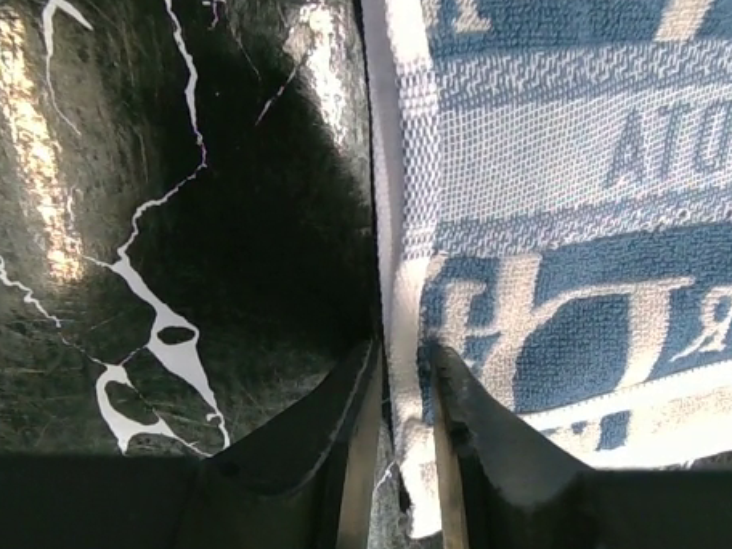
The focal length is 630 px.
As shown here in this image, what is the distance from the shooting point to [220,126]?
0.121 meters

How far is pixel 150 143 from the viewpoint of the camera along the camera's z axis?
0.392 ft

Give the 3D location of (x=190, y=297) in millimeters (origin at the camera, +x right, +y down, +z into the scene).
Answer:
(-37, 5, 134)

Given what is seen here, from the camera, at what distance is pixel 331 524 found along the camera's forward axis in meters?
0.080

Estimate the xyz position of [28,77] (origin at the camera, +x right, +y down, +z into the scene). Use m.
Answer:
(-0.057, -0.033, 0.110)

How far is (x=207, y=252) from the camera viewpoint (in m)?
0.131

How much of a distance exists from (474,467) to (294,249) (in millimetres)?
71

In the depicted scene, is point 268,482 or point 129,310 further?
point 129,310

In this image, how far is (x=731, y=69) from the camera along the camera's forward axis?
139 millimetres

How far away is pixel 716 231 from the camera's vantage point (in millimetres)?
156

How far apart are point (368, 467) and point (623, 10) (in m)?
0.112

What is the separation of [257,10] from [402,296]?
65 mm

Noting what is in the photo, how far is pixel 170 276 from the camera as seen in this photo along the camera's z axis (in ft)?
0.431

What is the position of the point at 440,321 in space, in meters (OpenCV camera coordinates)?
(0.018, 0.011, 0.149)

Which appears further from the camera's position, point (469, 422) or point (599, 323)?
point (599, 323)

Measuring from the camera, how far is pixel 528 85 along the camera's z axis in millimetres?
129

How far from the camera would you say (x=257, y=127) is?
12.3 centimetres

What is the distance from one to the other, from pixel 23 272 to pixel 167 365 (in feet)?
0.112

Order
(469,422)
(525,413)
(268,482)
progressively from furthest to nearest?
(525,413)
(469,422)
(268,482)

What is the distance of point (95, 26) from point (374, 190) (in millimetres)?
59

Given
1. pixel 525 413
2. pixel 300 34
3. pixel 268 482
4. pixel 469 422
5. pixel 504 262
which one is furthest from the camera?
pixel 525 413

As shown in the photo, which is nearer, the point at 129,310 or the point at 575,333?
the point at 129,310

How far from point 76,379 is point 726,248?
6.31 inches
